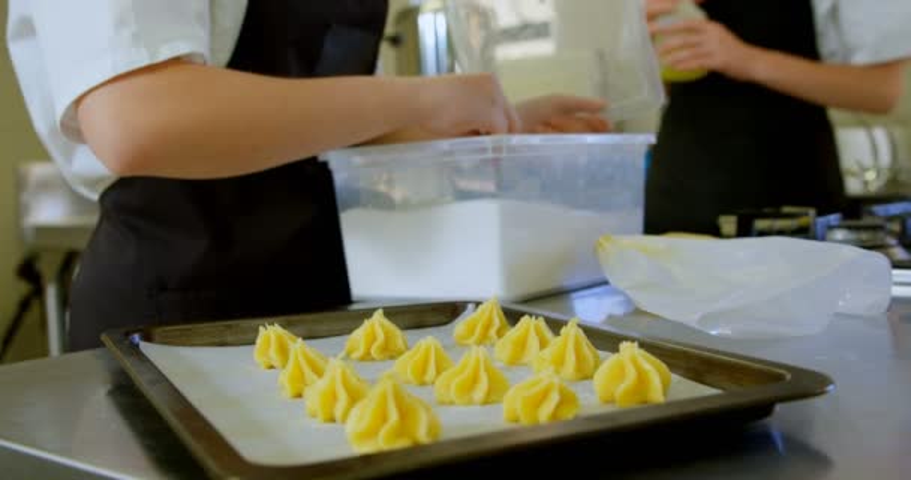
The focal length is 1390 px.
How wide must the gripper open to fit around the yellow piped dough rosette at (390, 419) in metres? Leave out the unit.
Answer: 0.06
So how far away from us is the plastic bag at (748, 281) in this picture in metres? Leave out the unit.
Answer: 1.34
What distance separates the plastic bag at (748, 281) from the clear plastic container at (486, 213) in metres? Leave out the unit.
Answer: 0.27
Which one is more distant from the lens: the yellow piped dough rosette at (390, 419) or the clear plastic container at (486, 213)?
Answer: clear plastic container
